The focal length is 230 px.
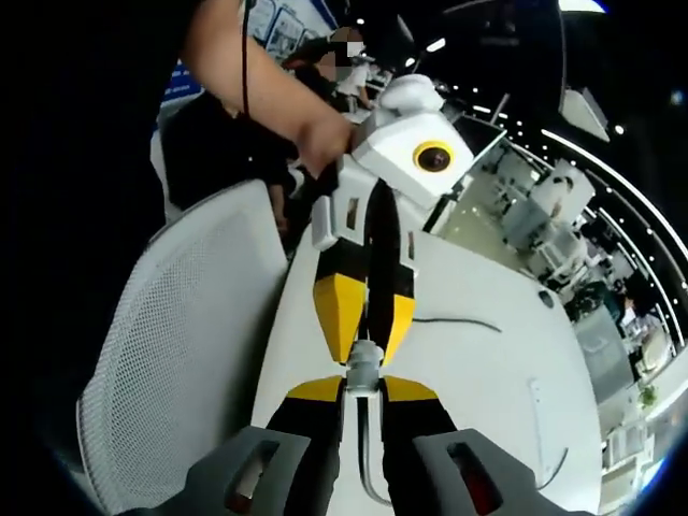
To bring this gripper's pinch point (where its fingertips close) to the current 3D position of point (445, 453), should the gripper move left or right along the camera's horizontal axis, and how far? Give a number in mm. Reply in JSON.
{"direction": "right", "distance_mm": 21}

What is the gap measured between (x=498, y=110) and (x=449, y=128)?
0.635 m

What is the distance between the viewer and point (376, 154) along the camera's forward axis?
129 millimetres

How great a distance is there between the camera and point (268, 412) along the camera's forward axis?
0.219 m

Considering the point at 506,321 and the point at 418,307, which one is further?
the point at 506,321

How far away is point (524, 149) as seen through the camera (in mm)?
3600

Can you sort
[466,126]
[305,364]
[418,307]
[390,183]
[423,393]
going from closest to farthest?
[423,393] < [390,183] < [305,364] < [418,307] < [466,126]

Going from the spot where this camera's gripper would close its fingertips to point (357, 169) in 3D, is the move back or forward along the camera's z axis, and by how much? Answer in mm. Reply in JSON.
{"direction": "forward", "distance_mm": 21}

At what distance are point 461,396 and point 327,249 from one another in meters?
0.358

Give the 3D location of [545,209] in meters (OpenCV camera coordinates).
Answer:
(2.695, -0.825, 2.282)

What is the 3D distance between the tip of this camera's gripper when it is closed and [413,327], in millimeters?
286

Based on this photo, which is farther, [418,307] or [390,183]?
[418,307]

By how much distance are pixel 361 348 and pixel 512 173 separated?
210.26 inches

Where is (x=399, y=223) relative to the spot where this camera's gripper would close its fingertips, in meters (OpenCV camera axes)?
(0.029, -0.094, 0.035)

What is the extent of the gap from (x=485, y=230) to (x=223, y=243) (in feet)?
11.394

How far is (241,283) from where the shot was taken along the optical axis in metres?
0.289

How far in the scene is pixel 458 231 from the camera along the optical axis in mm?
2566

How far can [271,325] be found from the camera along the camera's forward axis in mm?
325

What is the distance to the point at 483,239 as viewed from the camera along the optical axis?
2729 millimetres

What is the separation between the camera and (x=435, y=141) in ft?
0.380

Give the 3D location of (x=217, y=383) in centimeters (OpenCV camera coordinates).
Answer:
(-16.6, 14.1, 21.4)

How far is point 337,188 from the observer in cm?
13.8

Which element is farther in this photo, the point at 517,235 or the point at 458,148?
the point at 517,235

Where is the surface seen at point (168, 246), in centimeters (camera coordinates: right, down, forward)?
(-18.5, -2.1, 17.0)

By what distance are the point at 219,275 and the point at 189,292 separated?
0.170 ft

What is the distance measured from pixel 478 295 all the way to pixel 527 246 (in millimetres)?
3223

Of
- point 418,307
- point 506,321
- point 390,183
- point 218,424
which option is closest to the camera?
point 390,183
